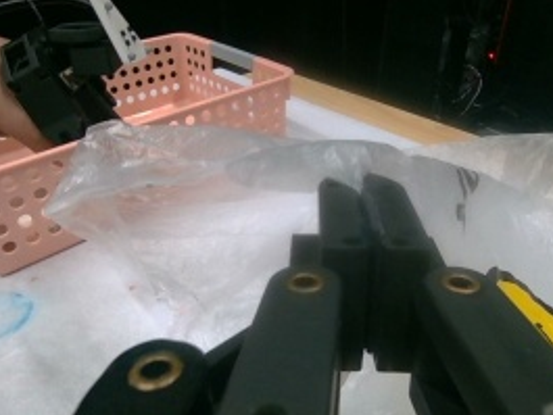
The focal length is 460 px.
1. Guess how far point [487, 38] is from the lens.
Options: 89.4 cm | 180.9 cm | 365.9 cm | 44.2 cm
180.9 cm
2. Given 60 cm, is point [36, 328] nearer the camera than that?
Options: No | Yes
Yes
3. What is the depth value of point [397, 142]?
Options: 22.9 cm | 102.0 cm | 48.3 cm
48.3 cm
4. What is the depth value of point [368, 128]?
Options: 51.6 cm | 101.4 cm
51.6 cm
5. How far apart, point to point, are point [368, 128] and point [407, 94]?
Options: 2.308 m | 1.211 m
1.211 m
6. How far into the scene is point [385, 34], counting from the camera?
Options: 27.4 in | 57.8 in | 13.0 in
57.8 in
